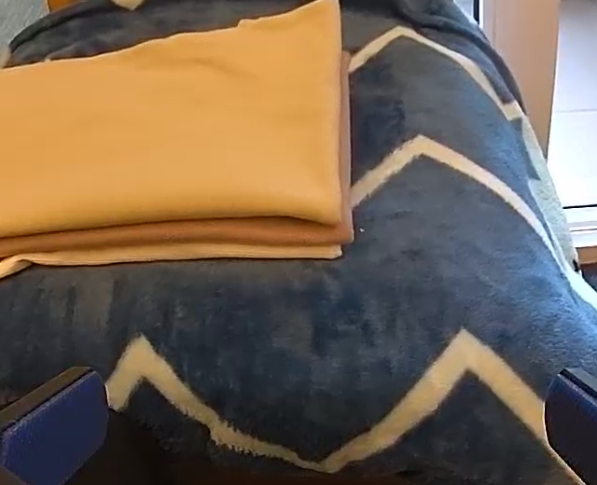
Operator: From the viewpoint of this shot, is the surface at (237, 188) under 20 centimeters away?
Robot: No
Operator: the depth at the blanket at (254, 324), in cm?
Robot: Roughly 34.8 centimeters
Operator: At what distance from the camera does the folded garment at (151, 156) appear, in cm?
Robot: Roughly 39.7 centimeters
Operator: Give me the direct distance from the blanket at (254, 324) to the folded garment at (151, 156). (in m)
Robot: Roughly 0.121 meters
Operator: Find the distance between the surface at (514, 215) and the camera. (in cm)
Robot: Roughly 39.5 centimeters
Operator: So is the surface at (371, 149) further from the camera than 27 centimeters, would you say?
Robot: Yes
